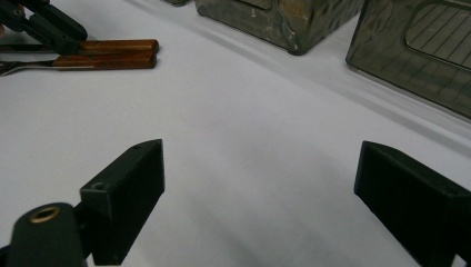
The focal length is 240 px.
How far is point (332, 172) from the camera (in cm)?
14.1
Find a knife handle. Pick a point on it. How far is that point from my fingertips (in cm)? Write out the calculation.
Where the fingertips would meet: pixel (254, 147), depth ≈ 11.2 cm
Knife handle: pixel (132, 60), depth ≈ 21.8 cm
Forward = object depth - fingertip depth = 21.8 - 11.2 = 10.6 cm
Right of the fingertips ≈ -10.2 cm
Down from the fingertips ≈ -7.3 cm
Distance = √(forward² + right² + down²) = √(10.6² + (-10.2)² + (-7.3)²) = 16.4 cm
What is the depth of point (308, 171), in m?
0.143
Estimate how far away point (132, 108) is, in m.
0.190
